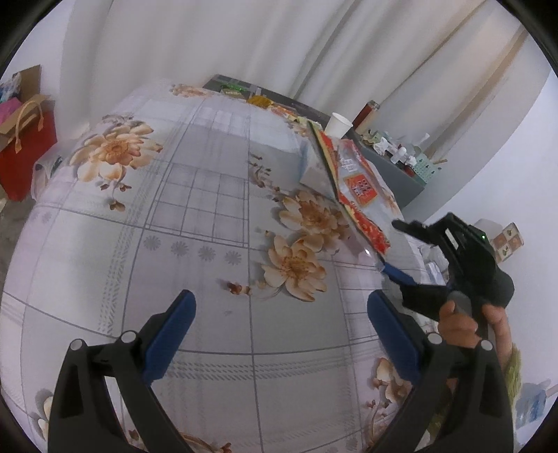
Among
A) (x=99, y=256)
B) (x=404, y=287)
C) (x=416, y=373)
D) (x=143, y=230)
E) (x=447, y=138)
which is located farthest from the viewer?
(x=447, y=138)

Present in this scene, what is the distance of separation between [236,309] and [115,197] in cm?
15.7

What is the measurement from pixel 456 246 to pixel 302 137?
13.73 inches

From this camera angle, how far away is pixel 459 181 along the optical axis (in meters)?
0.910

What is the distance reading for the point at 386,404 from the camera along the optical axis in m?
0.157

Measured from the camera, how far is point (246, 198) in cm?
23.9

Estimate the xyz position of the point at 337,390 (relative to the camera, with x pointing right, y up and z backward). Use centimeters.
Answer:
(5.3, -14.0, -15.3)

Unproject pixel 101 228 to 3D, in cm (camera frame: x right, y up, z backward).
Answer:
(-15.5, 0.7, -14.1)

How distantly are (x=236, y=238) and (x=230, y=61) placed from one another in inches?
31.14

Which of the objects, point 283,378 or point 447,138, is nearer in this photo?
point 283,378

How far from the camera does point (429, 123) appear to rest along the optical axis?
93.8 cm

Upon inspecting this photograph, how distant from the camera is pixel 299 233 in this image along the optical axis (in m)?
0.243

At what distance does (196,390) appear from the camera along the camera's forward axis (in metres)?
0.113

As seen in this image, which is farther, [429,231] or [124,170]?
[429,231]

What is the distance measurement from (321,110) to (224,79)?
470 millimetres

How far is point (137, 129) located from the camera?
0.224 m

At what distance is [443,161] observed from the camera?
0.934 meters
